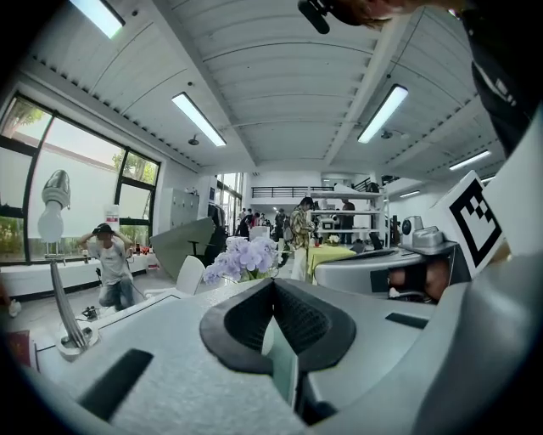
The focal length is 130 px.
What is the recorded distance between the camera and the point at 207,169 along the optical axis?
11.604 feet

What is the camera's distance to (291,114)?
1.728 meters

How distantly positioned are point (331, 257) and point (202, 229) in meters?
2.934

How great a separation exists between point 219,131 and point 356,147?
9.702 feet

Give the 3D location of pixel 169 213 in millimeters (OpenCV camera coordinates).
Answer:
(-2132, -51, 2250)

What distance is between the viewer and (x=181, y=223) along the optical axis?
101.42 inches

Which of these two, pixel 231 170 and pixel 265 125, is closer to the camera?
pixel 265 125

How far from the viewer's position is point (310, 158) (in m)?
3.145

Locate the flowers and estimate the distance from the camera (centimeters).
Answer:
(242,257), 24.6 centimeters

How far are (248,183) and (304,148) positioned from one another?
3517mm

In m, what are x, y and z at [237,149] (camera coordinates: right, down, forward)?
(-0.816, -1.577, 2.759)

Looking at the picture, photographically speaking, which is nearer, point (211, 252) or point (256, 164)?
point (211, 252)

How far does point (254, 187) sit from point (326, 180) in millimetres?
3312

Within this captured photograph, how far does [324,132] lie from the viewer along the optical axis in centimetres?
212.5

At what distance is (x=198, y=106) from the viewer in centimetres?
144.4

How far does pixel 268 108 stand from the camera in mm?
1615

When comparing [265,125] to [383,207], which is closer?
[265,125]

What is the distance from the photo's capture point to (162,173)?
2.383 m
